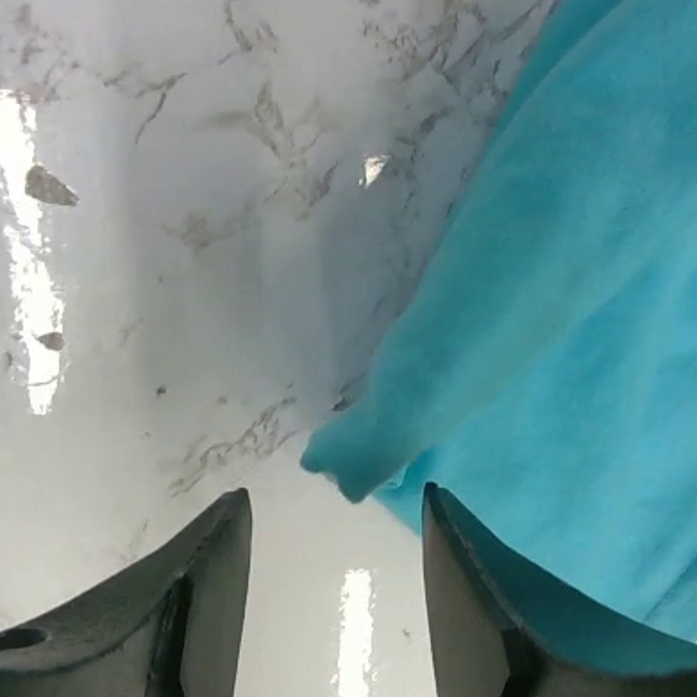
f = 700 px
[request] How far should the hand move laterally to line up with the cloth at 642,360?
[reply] right: 80 millimeters
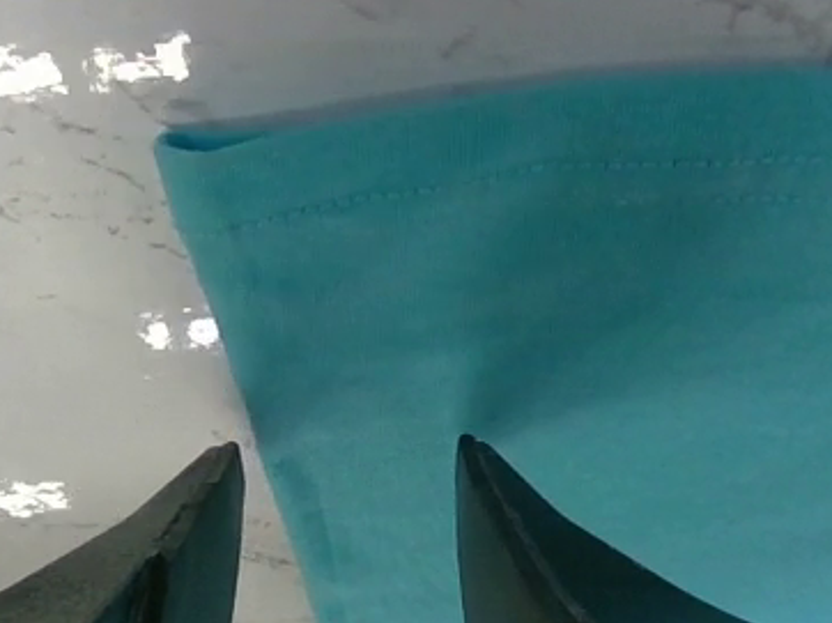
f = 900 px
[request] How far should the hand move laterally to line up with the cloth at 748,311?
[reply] right: 61 millimeters
